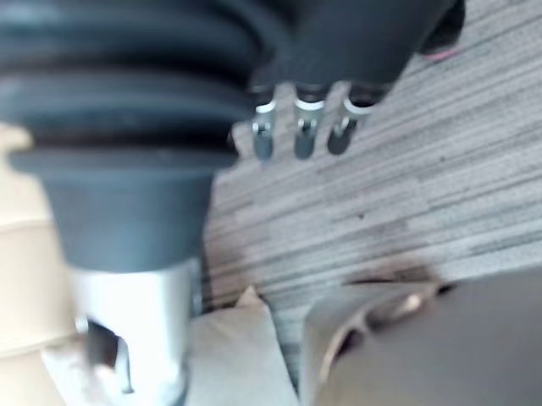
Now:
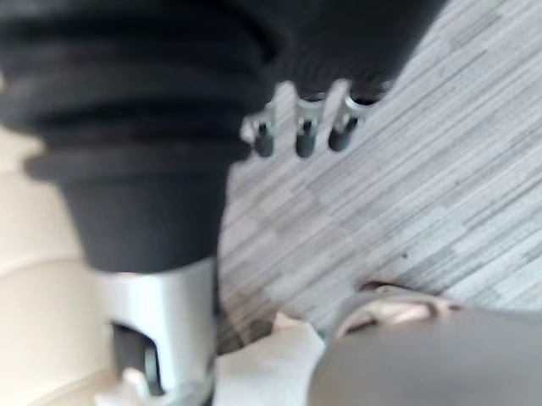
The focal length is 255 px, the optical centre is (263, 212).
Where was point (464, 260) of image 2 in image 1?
[411, 236]
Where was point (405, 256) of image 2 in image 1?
[360, 217]
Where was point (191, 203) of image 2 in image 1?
on the gripper
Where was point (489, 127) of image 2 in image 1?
[503, 108]
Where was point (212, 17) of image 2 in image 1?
on the gripper
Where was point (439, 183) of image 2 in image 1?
[424, 156]
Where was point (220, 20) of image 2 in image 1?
on the gripper
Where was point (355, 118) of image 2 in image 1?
on the gripper
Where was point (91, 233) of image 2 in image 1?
on the gripper
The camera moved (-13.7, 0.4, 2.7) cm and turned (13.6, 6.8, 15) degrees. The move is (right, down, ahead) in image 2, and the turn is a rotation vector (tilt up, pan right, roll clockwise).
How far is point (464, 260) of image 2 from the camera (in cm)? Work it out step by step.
In image 1: (411, 236)
Lens distortion: small
Without the rotation = (411, 236) rotated by (-13.6, -6.8, -15) degrees = (386, 260)
Parallax in x = 386 - 464 = -78 px
Pixels from centre = 386 - 263 = 123 px
Depth = (focal length × move right - pixels from centre × move ahead) / parallax = (255 × (-13.7) - 123 × 2.7) / (-78) = (-3493.5 - 332.1) / (-78) = -3825.6 / (-78) = 49.0 cm
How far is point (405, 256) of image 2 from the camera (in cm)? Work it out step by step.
In image 1: (360, 217)
Lens distortion: small
Without the rotation = (360, 217) rotated by (-13.6, -6.8, -15) degrees = (334, 256)
Parallax in x = 334 - 405 = -71 px
Pixels from centre = 334 - 263 = 71 px
Depth = (focal length × move right - pixels from centre × move ahead) / parallax = (255 × (-13.7) - 71 × 2.7) / (-71) = (-3493.5 - 191.7) / (-71) = -3685.2 / (-71) = 51.9 cm
